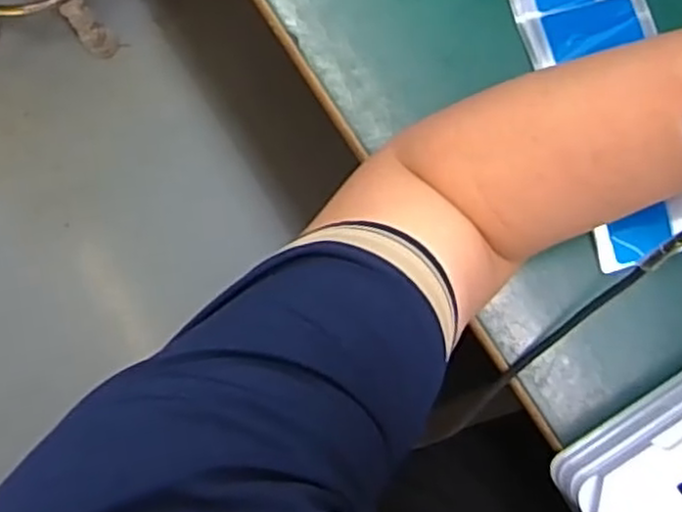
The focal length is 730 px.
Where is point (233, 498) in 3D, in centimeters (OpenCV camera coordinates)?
(-2.7, 6.2, 19.5)

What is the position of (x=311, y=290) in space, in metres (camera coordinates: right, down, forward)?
(-0.010, 0.012, 0.270)

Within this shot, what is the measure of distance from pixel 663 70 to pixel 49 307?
1.12 m

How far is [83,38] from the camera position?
1.15m

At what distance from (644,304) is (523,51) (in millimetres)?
158

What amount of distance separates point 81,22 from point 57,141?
0.19 metres

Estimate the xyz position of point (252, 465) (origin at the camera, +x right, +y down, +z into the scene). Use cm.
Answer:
(-2.3, 5.6, 20.3)

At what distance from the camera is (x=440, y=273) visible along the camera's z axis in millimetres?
299

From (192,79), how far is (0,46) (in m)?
0.32

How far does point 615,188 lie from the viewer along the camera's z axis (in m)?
0.29

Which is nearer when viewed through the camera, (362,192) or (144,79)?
(362,192)

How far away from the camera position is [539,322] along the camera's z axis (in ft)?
1.30

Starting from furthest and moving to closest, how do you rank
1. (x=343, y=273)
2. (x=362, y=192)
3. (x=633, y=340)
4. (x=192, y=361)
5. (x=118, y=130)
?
(x=118, y=130) → (x=633, y=340) → (x=362, y=192) → (x=343, y=273) → (x=192, y=361)

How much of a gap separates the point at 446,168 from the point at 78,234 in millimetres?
1000

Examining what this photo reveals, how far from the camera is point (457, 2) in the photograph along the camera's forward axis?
0.42m

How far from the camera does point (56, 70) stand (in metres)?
1.20

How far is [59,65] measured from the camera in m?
1.20

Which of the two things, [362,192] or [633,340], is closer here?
[362,192]

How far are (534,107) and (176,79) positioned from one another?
0.97 m

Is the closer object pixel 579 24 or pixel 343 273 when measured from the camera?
pixel 343 273

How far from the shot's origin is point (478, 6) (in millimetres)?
419

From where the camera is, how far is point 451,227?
1.006ft

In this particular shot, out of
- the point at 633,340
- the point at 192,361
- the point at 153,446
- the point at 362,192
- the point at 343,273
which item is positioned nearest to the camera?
the point at 153,446
